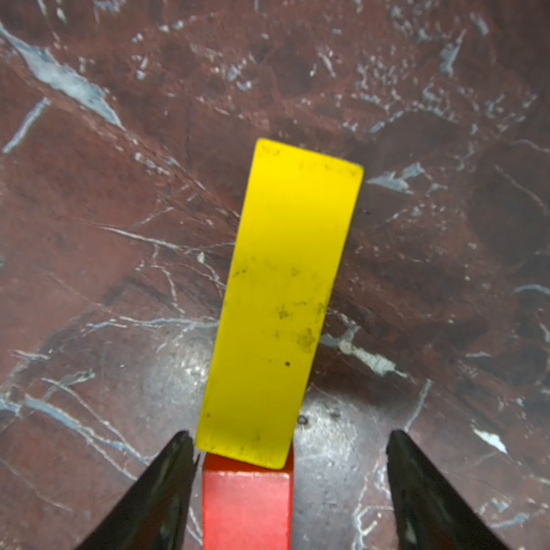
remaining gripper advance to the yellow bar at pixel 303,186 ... 0.022 m
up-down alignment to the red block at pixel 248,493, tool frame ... 0.016 m down
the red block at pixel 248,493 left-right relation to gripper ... left
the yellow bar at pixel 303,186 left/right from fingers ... 0.003 m to the right
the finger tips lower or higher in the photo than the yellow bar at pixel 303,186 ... lower
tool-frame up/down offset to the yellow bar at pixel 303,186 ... 0.069 m up
